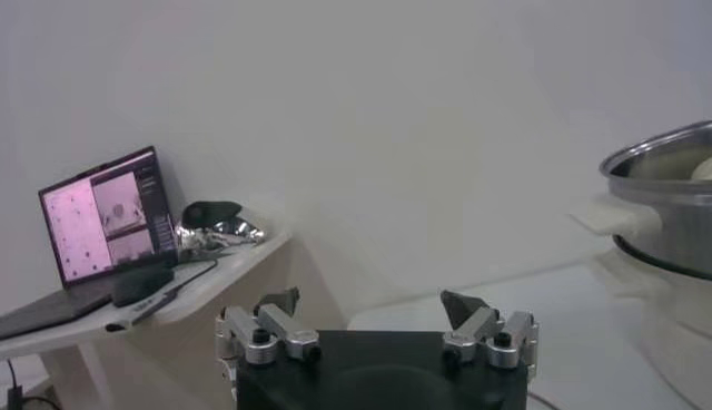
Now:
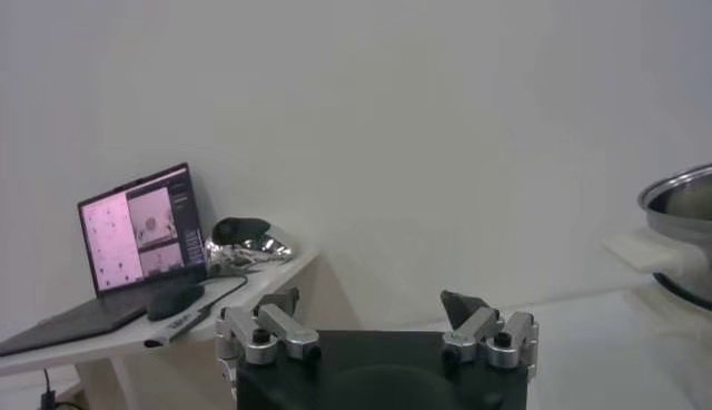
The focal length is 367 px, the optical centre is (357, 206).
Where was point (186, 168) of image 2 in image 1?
[153, 152]
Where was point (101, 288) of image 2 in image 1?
[68, 278]
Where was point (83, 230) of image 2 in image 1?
[46, 218]
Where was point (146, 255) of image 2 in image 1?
[114, 243]
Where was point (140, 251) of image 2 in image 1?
[108, 239]
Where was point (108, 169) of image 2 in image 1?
[70, 155]
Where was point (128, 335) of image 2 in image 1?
[93, 322]
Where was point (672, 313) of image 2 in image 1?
[630, 275]
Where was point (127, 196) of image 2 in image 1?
[91, 183]
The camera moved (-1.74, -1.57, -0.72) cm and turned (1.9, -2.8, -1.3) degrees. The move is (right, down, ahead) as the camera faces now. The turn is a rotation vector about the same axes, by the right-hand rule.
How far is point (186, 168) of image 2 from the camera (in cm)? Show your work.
Same point in image 1: (153, 152)
Lens distortion: small
Without the rotation = (153, 152) rotated by (-1.9, 2.8, 1.3) degrees = (178, 161)
Disparity in x = 178 - 186 = -8 px, too small to triangulate
Depth: about 83.1 cm
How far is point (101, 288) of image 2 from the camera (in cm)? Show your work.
Same point in image 1: (68, 278)
Lens distortion: small
Without the rotation = (68, 278) rotated by (-1.9, 2.8, 1.3) degrees = (93, 282)
Disparity in x = 93 - 101 = -8 px, too small to triangulate
Depth: about 94.4 cm
